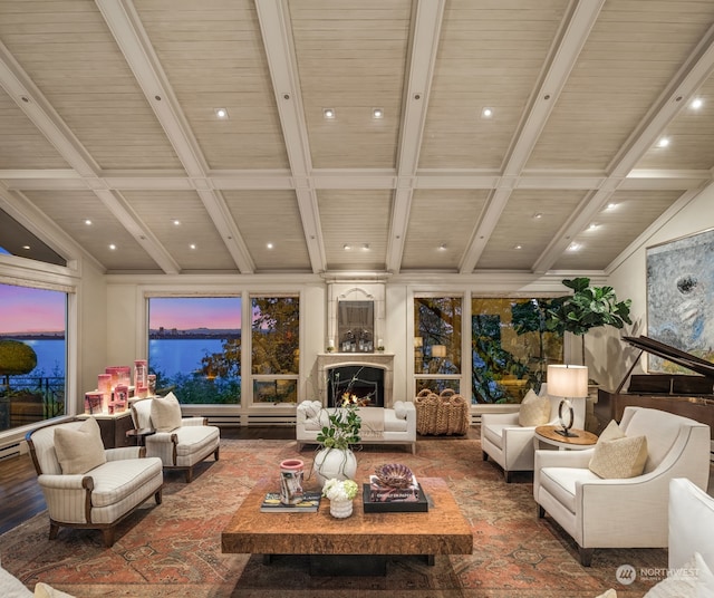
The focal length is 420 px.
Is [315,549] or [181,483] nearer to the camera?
[315,549]

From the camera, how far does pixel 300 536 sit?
8.27ft

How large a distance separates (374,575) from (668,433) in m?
2.34

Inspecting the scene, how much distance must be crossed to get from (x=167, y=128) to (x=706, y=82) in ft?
17.9

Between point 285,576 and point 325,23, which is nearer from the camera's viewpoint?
point 285,576

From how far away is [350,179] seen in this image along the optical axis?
520cm

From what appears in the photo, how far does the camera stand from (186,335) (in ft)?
26.6

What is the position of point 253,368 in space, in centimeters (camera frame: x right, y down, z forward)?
(-182, 123, 747)

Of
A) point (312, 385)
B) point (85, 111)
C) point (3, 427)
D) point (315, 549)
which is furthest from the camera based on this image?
point (312, 385)

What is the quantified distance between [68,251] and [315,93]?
4.75 metres

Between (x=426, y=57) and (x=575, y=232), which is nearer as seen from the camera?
(x=426, y=57)

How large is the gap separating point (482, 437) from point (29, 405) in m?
6.13

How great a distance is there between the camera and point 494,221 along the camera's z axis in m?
5.89

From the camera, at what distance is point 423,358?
24.6ft

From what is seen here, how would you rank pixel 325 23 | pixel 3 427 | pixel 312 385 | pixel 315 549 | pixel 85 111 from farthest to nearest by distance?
pixel 312 385
pixel 3 427
pixel 85 111
pixel 325 23
pixel 315 549

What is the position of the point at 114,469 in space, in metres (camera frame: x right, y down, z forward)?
(-2.08, 1.46, 3.62)

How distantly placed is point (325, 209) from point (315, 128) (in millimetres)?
1345

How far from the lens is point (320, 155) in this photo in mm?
4988

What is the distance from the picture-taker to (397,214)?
5785 mm

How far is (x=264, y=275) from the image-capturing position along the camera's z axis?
7.36m

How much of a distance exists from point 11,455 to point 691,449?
722cm

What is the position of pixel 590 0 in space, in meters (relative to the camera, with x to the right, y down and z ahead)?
(1.86, -2.37, 3.36)

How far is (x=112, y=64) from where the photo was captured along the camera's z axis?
400 cm
